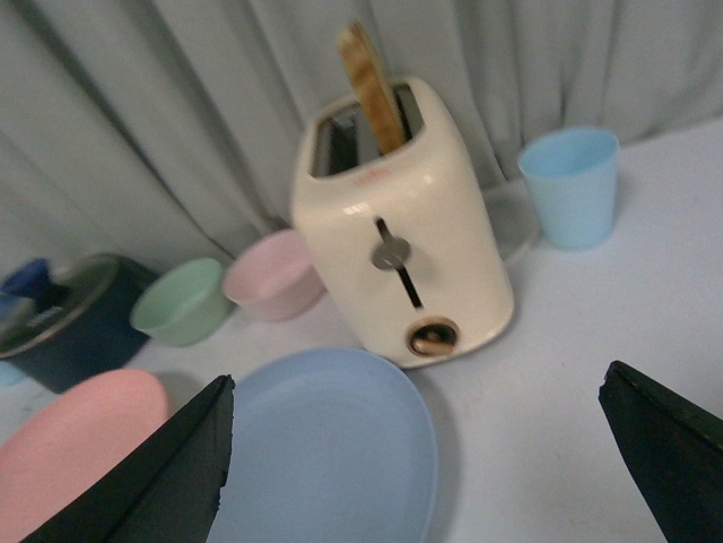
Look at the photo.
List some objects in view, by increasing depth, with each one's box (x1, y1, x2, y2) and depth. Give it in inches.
- cream toaster: [291, 78, 514, 369], 10.7 in
- bread slice: [337, 21, 406, 154], 12.1 in
- blue plate: [208, 348, 437, 543], 13.5 in
- light blue cup: [519, 127, 619, 249], 14.2 in
- pink plate: [0, 369, 169, 543], 18.3 in
- gray curtain: [0, 0, 723, 273], 19.1 in
- dark blue pot: [0, 255, 157, 394], 20.1 in
- pink bowl: [223, 229, 325, 321], 21.3 in
- green bowl: [130, 258, 234, 346], 22.6 in
- light blue cup: [0, 361, 26, 387], 24.0 in

